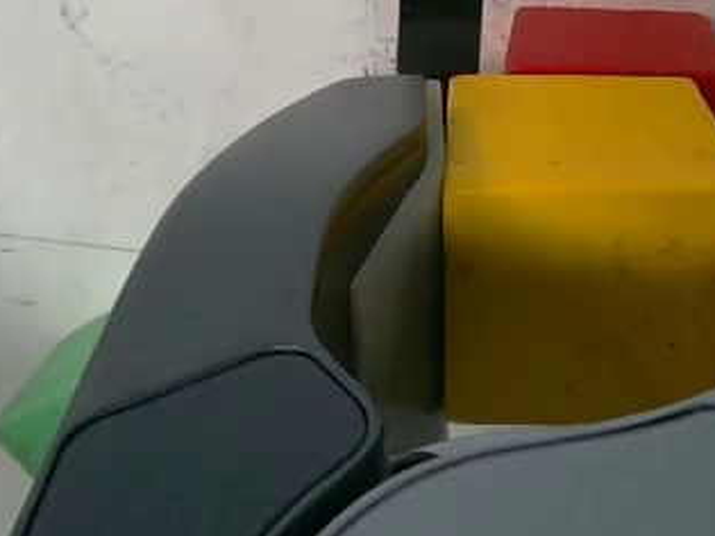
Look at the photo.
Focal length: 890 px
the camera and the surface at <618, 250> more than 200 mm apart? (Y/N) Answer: N.
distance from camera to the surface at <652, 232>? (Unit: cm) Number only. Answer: 10.4
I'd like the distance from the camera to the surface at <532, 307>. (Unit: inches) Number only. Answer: 4.3
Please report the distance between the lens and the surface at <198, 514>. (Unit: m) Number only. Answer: 0.067
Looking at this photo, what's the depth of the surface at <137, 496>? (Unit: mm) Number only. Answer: 69
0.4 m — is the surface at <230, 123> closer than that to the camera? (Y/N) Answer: Y.
